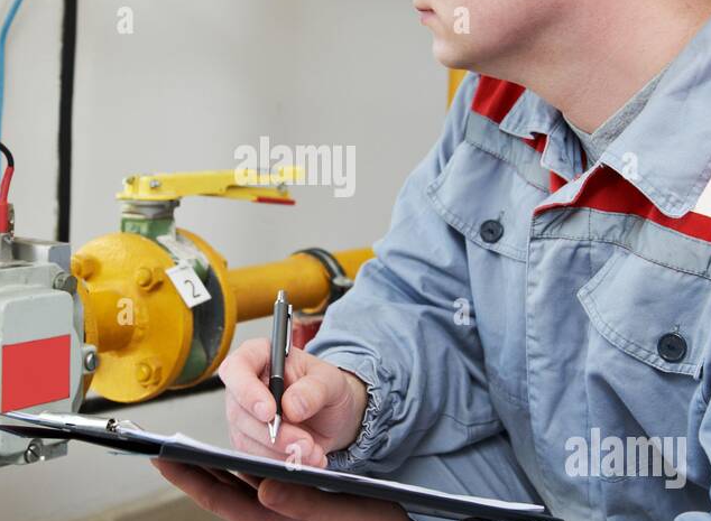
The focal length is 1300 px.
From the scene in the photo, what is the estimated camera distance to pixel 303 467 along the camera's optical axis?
78 cm

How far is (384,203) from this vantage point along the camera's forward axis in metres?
2.56

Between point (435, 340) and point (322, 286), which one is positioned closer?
point (435, 340)

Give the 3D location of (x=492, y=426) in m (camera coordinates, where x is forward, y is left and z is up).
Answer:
(1.26, -0.13, -0.16)

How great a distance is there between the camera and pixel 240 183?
1.49m

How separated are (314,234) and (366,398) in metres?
1.25

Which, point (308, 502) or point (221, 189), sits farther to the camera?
point (221, 189)

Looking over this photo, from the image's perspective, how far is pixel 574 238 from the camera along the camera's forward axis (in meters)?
1.09

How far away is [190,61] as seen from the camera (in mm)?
2036

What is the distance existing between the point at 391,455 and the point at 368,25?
4.59 feet

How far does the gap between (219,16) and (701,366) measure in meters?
1.31

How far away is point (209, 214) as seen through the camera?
2109 millimetres

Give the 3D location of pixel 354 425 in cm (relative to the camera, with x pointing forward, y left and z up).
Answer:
(114, 0, -14)

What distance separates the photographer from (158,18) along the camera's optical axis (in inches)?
77.4

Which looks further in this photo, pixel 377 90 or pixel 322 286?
pixel 377 90

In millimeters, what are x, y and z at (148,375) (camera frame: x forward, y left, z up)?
(1366, 218, -121)

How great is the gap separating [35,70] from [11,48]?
5 centimetres

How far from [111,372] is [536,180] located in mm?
496

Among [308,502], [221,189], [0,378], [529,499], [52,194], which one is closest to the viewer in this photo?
[308,502]

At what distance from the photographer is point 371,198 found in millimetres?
2515

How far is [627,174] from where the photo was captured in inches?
39.9

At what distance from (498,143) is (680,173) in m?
0.31

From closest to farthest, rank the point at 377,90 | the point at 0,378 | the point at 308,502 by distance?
1. the point at 308,502
2. the point at 0,378
3. the point at 377,90
